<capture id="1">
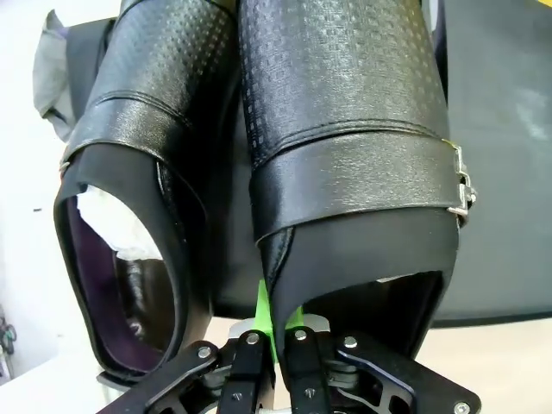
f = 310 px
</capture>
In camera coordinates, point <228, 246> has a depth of 0.218 m.
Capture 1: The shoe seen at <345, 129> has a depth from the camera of 0.093 m.
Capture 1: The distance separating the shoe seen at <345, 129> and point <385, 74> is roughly 0.026 m.
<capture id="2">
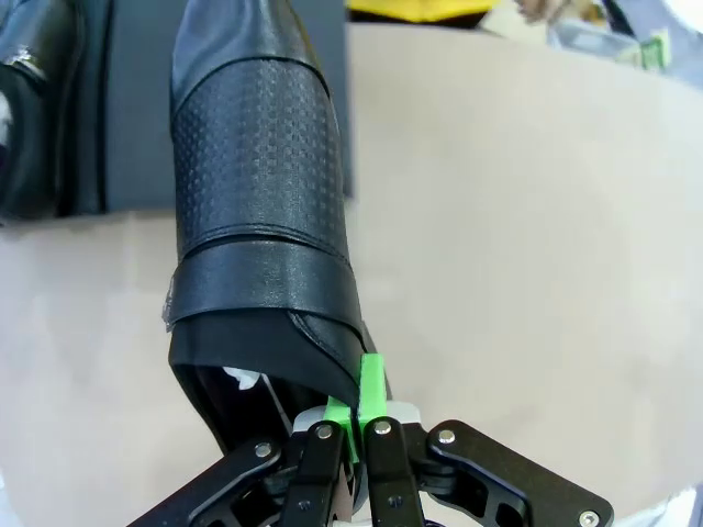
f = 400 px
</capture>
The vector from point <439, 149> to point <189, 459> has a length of 0.395 m.
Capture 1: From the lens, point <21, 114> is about 1.413 m away.
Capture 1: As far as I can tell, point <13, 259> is 1.435 m from the camera.
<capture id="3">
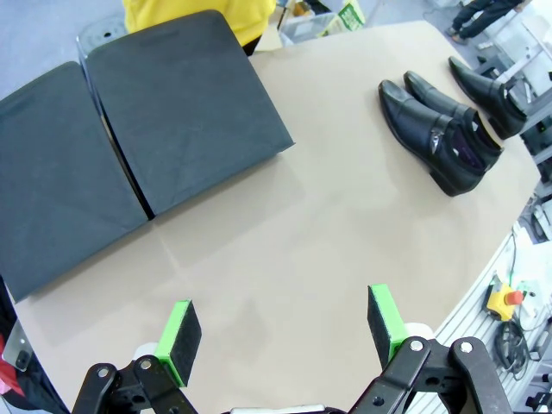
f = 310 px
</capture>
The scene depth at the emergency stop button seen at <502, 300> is 0.619 m.
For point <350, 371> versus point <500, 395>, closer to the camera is point <500, 395>.
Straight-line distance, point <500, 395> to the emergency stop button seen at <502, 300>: 0.768 m.
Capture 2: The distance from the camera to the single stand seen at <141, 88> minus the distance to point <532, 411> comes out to -0.082 m.
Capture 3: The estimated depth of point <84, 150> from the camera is 0.329 m.
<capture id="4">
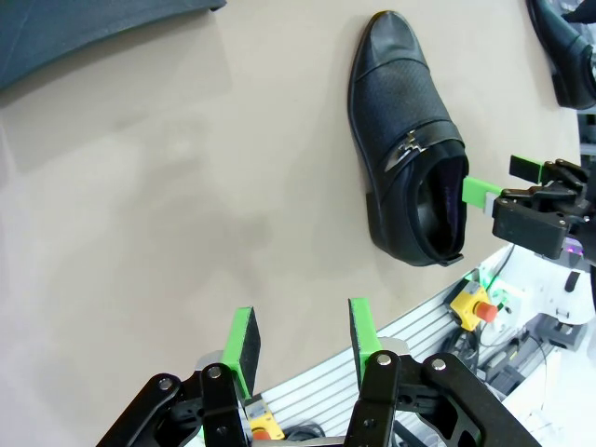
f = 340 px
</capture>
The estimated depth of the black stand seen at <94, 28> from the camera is 0.180 m.
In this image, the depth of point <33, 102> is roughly 0.218 m.
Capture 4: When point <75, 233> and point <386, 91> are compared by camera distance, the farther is point <386, 91>.
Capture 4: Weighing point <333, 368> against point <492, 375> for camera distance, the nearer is point <333, 368>.
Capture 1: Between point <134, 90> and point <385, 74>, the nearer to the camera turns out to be point <385, 74>.
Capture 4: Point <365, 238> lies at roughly 0.378 m from the camera.
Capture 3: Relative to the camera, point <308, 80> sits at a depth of 0.556 m.
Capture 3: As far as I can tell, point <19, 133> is 0.295 m from the camera.
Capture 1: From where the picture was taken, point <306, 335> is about 0.103 m away.
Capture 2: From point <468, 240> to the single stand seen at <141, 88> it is 0.329 m.
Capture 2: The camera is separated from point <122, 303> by 0.350 m.
